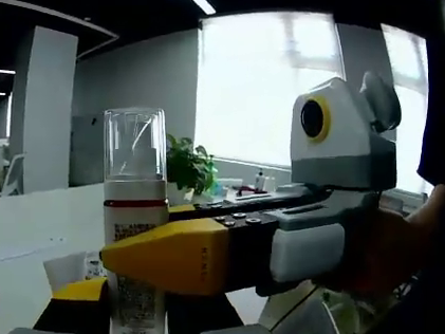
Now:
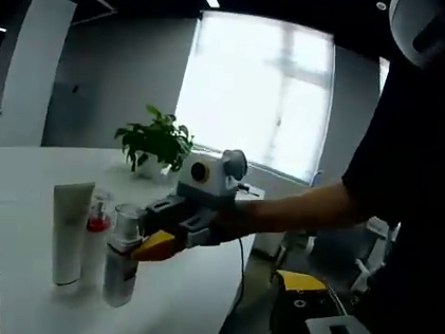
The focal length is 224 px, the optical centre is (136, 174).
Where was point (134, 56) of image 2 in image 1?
[145, 78]
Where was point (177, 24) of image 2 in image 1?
[179, 38]
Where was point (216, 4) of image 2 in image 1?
[211, 10]
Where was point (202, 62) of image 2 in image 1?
[211, 72]
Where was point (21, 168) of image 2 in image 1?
[43, 216]
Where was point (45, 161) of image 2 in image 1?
[71, 204]
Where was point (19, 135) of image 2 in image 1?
[46, 176]
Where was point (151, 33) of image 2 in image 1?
[156, 52]
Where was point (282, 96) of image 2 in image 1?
[297, 90]
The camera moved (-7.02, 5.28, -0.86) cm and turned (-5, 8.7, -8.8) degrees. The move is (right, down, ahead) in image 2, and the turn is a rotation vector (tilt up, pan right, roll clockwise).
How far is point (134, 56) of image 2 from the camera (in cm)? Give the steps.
Match in image 1: (145, 78)
Lens distortion: too large to triangulate
Depth by eye ≈ 287.0 cm
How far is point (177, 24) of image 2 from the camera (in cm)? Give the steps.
Match in image 1: (179, 38)
Lens distortion: too large to triangulate
Depth by eye ≈ 249.3 cm
